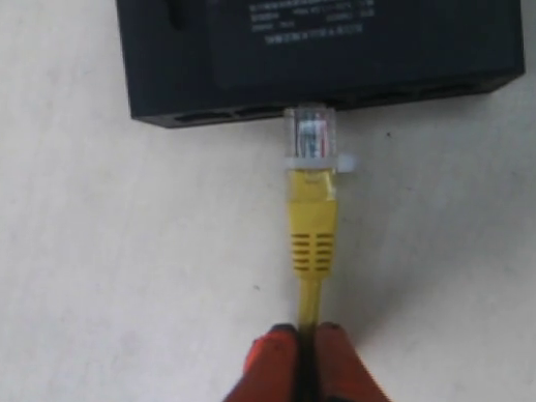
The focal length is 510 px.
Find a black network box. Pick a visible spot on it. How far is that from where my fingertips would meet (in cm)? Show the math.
Where the fingertips would meet: pixel (310, 361), depth ≈ 12.0 cm
Black network box: pixel (209, 61), depth ≈ 10.5 cm
Ahead = object depth − fingertip depth = 10.5 − 12.0 = -1.5 cm
Right of the fingertips ≈ -2.1 cm
Down from the fingertips ≈ -6.6 cm
Straight-line distance = √(ahead² + right² + down²) = √((-1.5)² + (-2.1)² + (-6.6)²) = 7.1 cm
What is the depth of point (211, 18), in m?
0.104
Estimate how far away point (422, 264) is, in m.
0.128
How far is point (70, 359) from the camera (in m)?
0.139
